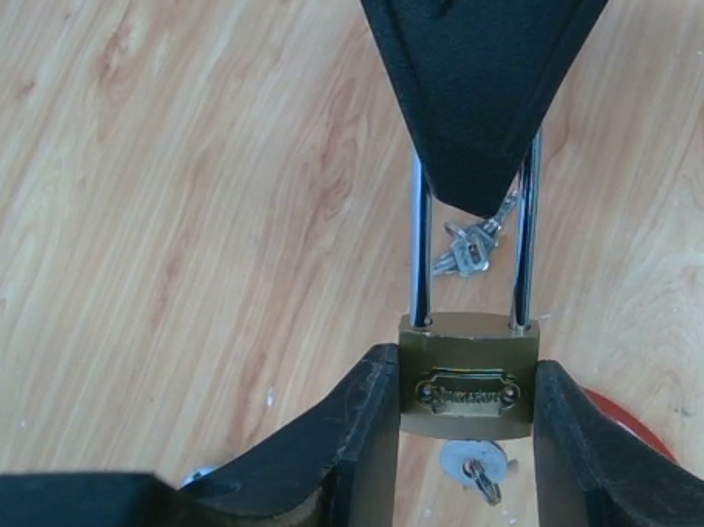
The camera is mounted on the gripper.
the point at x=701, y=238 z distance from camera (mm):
281
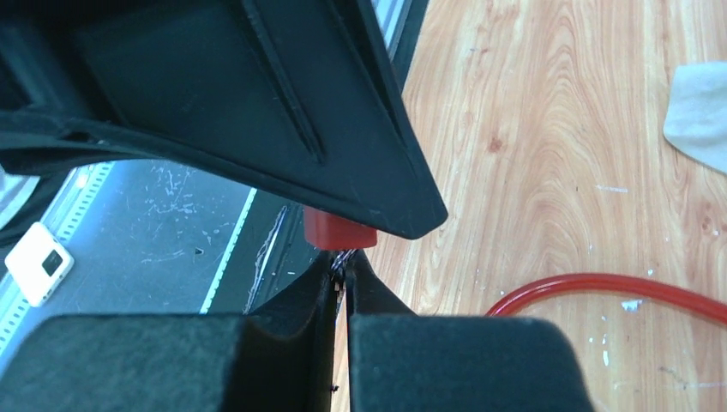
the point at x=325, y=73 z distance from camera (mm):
83
